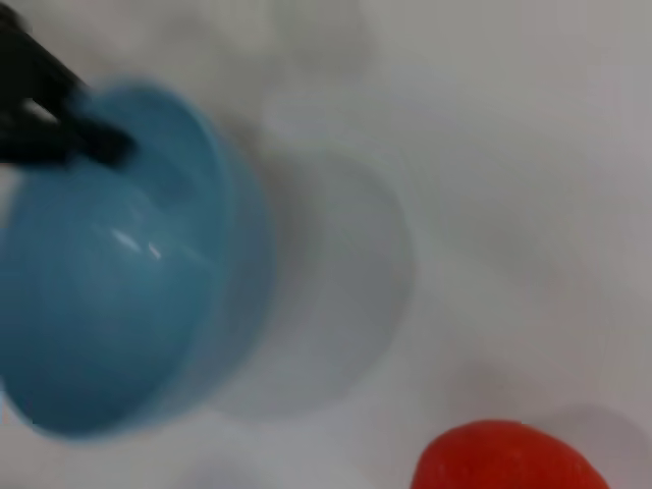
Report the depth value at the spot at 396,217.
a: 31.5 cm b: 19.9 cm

a

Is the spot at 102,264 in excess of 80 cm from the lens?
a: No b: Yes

a

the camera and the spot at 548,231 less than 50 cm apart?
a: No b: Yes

b

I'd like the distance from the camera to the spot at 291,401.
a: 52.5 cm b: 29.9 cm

b

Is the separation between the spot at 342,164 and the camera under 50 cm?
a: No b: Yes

b

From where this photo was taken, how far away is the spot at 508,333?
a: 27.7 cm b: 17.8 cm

a

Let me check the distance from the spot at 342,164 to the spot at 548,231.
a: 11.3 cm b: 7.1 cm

a

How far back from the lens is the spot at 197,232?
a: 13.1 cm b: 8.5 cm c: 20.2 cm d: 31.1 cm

d

